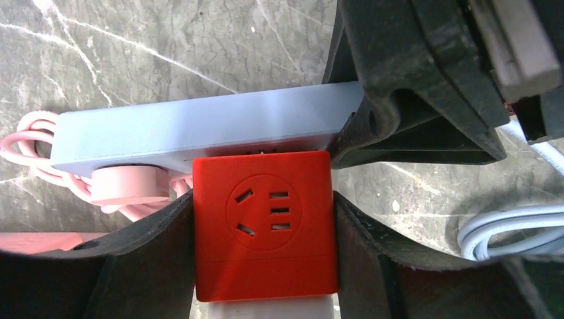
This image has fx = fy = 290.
Question: What's the range from the camera to point 362,245 in inches? Number only.
Answer: 3.5

Question: Is point 551,127 or is the pale blue-grey power strip seen at 199,129 the farther one from the camera?
Answer: pale blue-grey power strip seen at 199,129

Question: Kindly provide the distance between the red cube plug seen at 263,222 and the pale blue-grey power strip seen at 199,129. (in inches) Number only.
Answer: 2.0

Question: Camera distance of the red cube plug seen at 263,222 in inches? Number only.
Answer: 4.5

